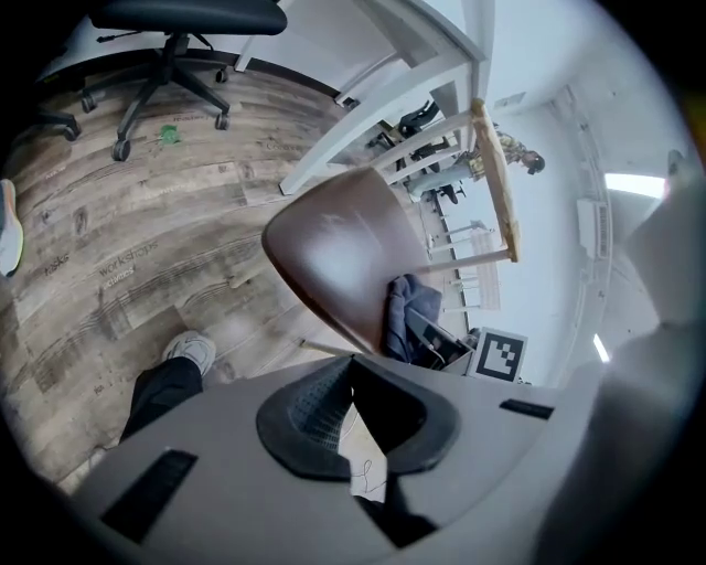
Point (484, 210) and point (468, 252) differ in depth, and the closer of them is point (484, 210).
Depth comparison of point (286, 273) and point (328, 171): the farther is point (328, 171).
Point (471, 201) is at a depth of 105.1 inches.
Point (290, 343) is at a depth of 21.8 inches.
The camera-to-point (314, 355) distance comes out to 24.3 inches.
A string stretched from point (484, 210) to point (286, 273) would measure 151.1 inches.
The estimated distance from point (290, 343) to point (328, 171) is 35.1 inches.
